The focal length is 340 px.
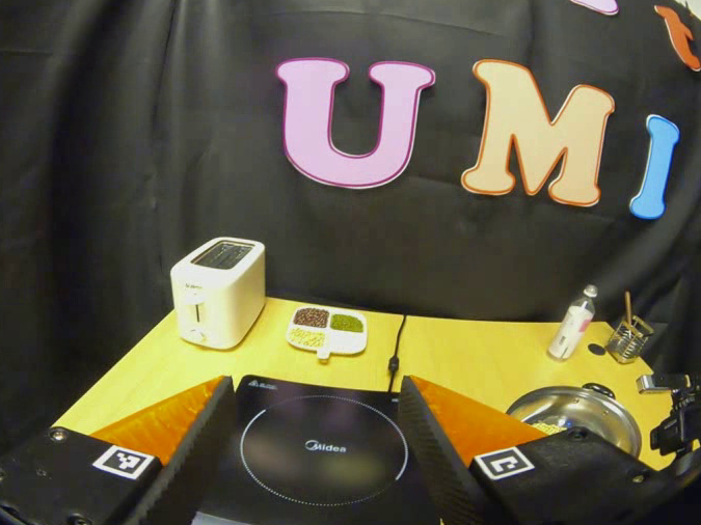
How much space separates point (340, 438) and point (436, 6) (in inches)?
32.72

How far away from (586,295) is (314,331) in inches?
21.16

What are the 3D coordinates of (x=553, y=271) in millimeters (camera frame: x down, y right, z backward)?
(33, 472, -670)

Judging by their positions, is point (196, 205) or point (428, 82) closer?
point (428, 82)

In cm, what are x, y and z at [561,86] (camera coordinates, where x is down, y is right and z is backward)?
(-38.4, 44.0, -47.7)

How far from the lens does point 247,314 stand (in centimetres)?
58.4

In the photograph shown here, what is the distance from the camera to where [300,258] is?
71.7 centimetres

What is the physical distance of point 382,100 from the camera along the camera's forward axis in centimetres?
55.5

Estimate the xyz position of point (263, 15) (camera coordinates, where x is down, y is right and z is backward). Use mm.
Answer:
(-593, -172, -497)

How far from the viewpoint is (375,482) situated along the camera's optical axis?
0.283 meters

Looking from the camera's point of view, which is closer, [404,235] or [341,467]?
[341,467]

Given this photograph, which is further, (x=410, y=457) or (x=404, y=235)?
(x=404, y=235)

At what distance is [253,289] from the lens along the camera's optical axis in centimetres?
61.2

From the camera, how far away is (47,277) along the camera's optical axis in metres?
0.444

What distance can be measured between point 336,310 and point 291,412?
0.342 metres

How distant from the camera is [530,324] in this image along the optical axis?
72.0cm

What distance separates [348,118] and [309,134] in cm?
8.5

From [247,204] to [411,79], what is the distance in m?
0.448

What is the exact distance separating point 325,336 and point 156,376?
0.313 meters

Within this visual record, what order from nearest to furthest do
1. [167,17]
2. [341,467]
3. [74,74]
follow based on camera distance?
[341,467] → [74,74] → [167,17]

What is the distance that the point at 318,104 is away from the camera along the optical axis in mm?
577

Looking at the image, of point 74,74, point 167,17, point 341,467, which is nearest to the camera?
point 341,467

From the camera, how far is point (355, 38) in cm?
50.6
